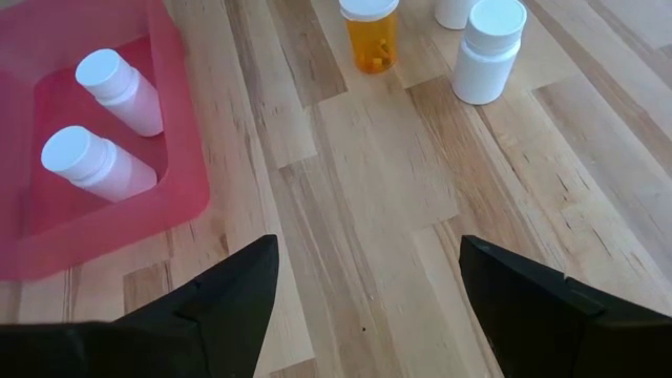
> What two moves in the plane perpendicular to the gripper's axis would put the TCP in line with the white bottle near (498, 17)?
You'd move 89 millimeters right and 83 millimeters up.
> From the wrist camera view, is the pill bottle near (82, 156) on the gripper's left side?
Yep.
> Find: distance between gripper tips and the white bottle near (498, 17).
It measures 190 millimeters.
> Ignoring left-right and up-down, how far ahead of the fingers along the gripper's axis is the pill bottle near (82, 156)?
About 122 millimeters along the axis.
